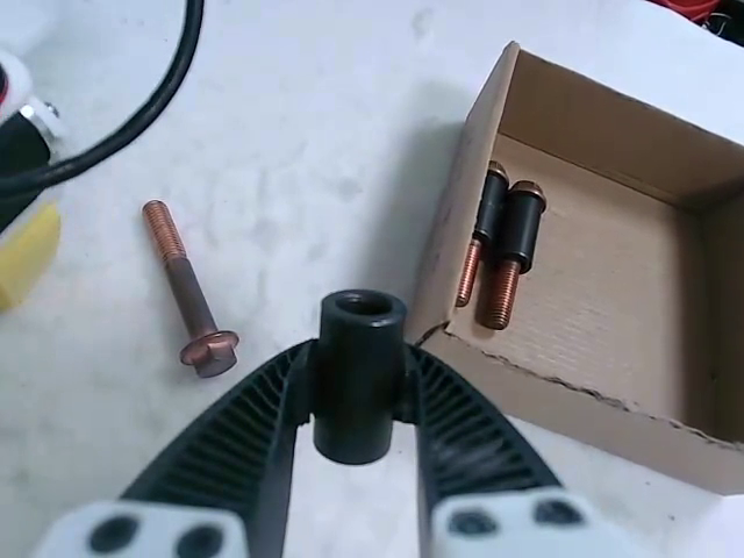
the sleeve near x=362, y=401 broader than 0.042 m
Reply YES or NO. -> NO
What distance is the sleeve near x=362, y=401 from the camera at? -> 11.9 cm, roughly.
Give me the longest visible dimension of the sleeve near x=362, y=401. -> About 4.1 cm, I think.
